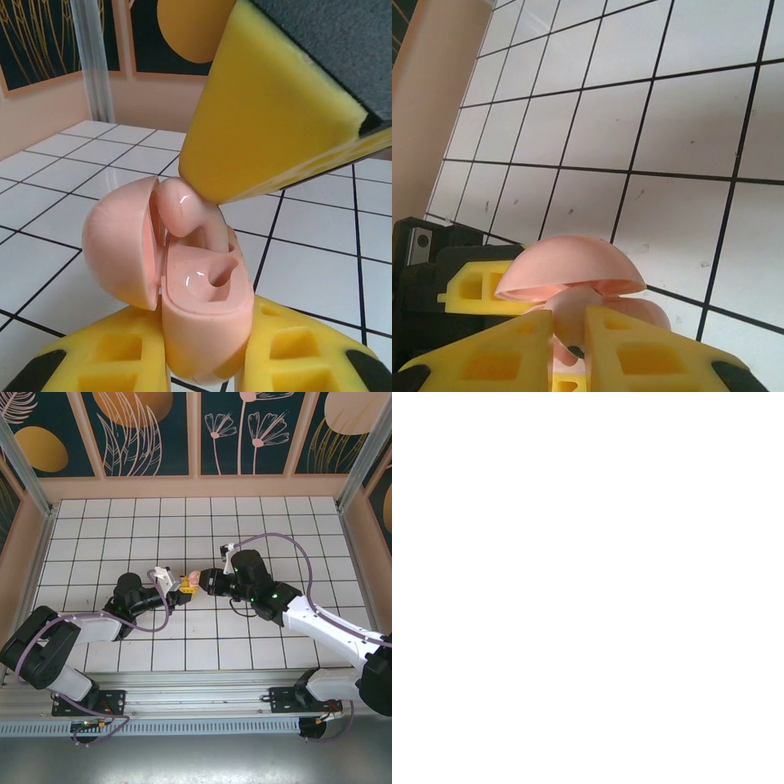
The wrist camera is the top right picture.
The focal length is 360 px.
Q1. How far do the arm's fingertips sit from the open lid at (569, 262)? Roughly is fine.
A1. 19 mm

